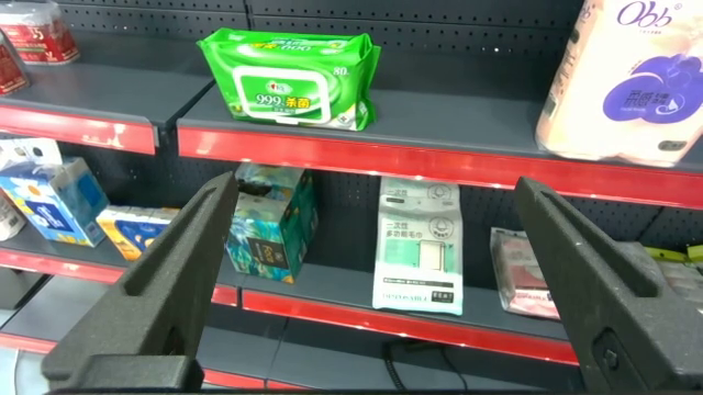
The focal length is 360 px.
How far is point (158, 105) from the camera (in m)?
0.475
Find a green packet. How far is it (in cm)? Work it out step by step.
Pixel: (293, 78)
Opposite edges: (214, 76), (370, 82)
Size in pixels = √((370 − 214)² + (82 − 76)²) = 156 px
True size ≈ 17.8 cm
Distance from the camera = focal length × true size / size in pixels = 360 × 17.8 / 156 = 41.1 cm
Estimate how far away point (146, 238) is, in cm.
66.2
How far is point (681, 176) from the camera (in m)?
0.394
